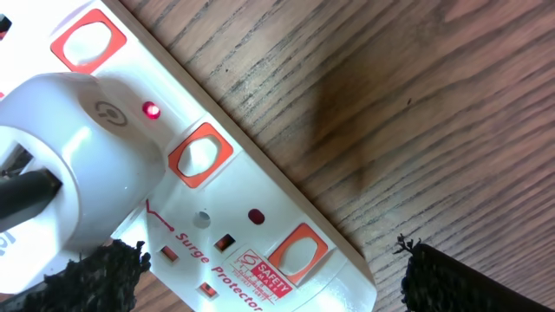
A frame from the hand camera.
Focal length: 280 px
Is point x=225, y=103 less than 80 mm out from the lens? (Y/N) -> N.
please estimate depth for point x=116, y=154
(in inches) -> The camera is separated from point x=116, y=154 by 2.9 in.
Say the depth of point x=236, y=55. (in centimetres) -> The depth of point x=236, y=55 is 11.6 cm.
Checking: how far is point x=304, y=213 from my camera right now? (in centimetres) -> Measured from the camera, point x=304, y=213 is 11.2 cm away.
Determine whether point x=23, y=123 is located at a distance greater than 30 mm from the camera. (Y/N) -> Y.
